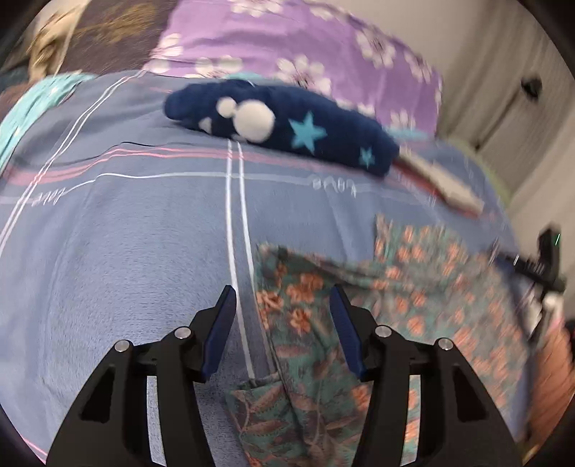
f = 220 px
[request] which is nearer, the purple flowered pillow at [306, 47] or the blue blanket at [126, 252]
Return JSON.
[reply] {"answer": "blue blanket"}
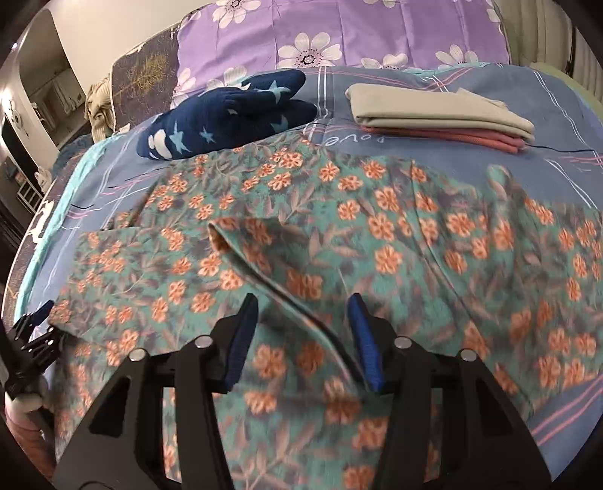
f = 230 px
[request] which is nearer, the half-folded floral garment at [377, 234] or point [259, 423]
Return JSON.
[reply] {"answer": "point [259, 423]"}
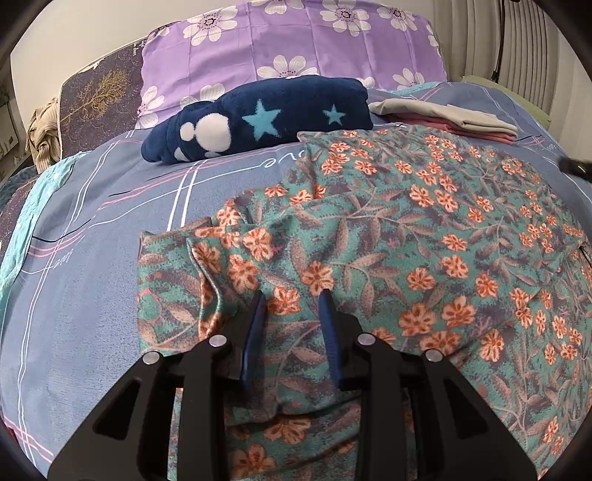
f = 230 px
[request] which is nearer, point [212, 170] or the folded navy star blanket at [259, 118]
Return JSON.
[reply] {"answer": "point [212, 170]"}
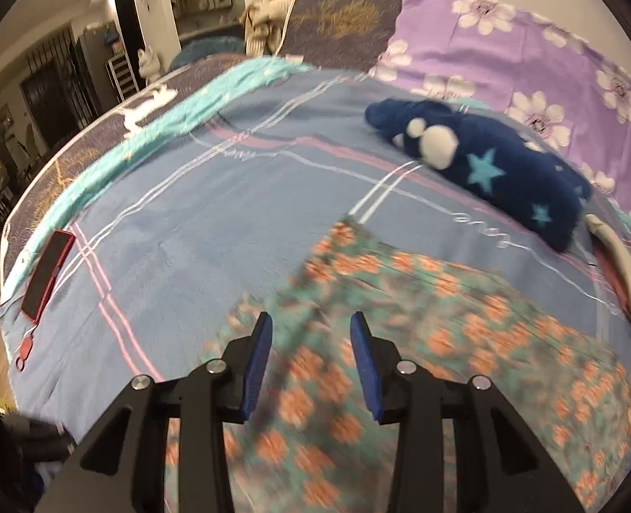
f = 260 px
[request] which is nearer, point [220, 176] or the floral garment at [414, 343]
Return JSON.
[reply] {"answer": "floral garment at [414, 343]"}
